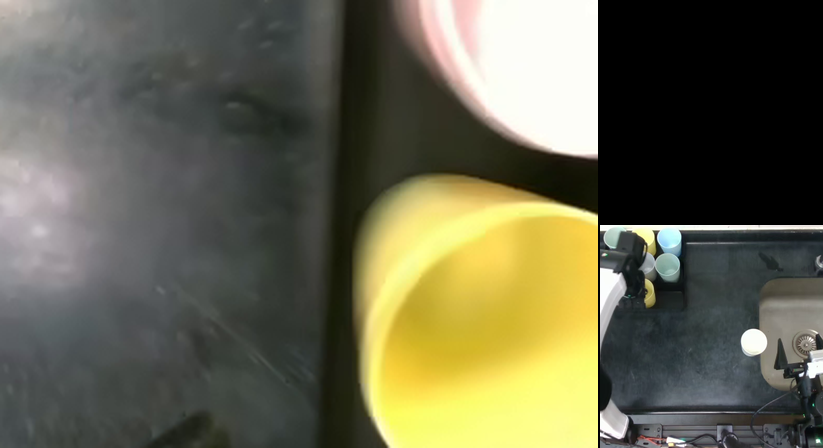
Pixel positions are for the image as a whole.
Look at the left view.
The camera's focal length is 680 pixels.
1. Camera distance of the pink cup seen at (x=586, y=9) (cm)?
15.2 cm
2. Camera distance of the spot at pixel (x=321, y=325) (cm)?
24.4 cm
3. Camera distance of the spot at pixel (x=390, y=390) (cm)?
16.3 cm
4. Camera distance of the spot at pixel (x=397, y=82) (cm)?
22.6 cm
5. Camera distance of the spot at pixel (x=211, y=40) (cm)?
21.7 cm
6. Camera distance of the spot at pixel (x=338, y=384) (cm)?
25.1 cm
